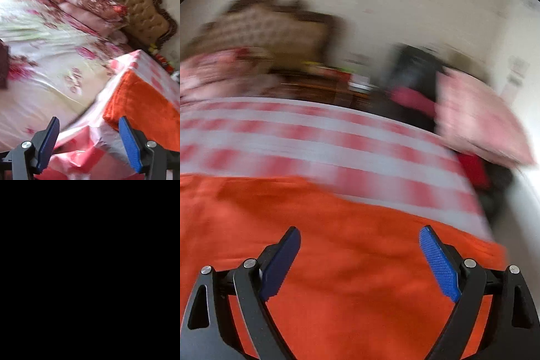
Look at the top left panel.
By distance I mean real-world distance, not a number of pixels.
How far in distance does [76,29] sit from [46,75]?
2.210 ft

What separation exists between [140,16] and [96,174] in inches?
67.53

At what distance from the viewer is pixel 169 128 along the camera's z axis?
8.62 inches

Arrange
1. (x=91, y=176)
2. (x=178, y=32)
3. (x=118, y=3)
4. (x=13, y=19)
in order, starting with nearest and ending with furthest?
(x=91, y=176) < (x=13, y=19) < (x=118, y=3) < (x=178, y=32)

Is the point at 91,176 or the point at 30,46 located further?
the point at 30,46

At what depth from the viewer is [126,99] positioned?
20.4 centimetres

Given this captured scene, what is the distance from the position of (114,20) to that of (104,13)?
0.12 meters

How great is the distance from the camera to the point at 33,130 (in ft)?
1.05

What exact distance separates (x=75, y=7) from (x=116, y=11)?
43.7 centimetres

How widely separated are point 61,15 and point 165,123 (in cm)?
123.4

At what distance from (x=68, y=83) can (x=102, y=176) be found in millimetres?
399

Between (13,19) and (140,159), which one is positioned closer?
(140,159)

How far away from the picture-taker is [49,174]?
0.624 ft

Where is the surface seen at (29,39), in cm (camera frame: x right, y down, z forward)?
(-30.9, -25.5, 56.9)

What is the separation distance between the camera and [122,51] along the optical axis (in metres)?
1.21

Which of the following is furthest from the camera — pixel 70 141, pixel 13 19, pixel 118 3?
pixel 118 3

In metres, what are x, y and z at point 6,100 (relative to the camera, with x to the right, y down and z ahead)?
(-0.239, 0.031, 0.318)

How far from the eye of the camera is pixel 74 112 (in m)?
0.45

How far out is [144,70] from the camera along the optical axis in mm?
410

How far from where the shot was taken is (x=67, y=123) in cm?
40.2

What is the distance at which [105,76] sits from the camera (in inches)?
27.51

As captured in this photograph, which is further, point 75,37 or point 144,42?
point 144,42

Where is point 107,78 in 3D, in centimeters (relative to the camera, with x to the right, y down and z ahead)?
(9.4, -6.0, 69.3)
